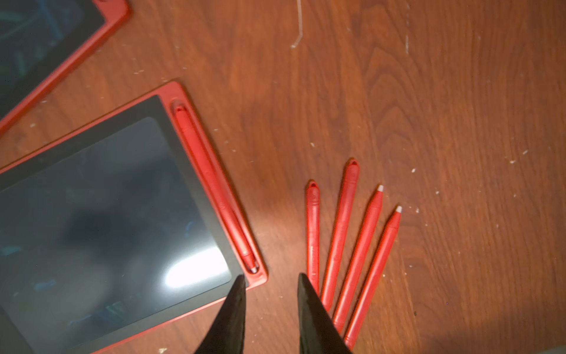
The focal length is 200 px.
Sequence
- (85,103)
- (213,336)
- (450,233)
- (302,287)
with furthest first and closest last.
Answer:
(450,233) > (85,103) > (302,287) > (213,336)

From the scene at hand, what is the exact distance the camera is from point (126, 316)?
15.0 centimetres

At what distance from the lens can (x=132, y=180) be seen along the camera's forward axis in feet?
0.44

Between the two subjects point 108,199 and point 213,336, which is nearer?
point 213,336

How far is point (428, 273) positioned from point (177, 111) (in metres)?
0.21

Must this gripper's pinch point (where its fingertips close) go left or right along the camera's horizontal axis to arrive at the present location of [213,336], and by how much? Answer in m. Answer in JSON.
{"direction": "left", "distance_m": 0.020}

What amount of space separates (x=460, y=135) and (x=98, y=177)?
249mm

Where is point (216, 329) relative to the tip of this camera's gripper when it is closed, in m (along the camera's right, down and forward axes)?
(-0.020, -0.004, -0.031)

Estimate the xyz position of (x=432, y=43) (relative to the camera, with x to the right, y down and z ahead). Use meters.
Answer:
(0.102, -0.079, 0.128)

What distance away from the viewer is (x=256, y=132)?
0.436 ft

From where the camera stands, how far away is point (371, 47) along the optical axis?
0.13 m

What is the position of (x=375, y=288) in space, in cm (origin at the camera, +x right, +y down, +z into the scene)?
(7.6, 8.0, 15.1)

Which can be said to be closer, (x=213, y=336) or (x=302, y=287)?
(x=213, y=336)

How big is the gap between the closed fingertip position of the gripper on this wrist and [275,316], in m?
0.08

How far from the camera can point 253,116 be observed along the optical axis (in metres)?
0.13

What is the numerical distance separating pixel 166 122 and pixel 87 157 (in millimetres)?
57

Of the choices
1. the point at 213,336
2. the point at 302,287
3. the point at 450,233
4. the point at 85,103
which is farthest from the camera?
the point at 450,233

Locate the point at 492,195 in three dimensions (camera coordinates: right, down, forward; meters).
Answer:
(0.160, 0.014, 0.146)

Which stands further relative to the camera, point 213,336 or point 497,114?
point 497,114

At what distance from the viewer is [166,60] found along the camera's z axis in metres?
0.12

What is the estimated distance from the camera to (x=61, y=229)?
138 millimetres

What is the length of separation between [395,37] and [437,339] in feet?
0.72

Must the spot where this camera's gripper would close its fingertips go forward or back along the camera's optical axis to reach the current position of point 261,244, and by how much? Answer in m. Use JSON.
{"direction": "forward", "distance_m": 0.051}

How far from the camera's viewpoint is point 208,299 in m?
0.15

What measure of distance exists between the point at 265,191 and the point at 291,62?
8.0 cm

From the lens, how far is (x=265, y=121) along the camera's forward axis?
0.13m

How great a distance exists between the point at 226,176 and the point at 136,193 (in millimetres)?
63
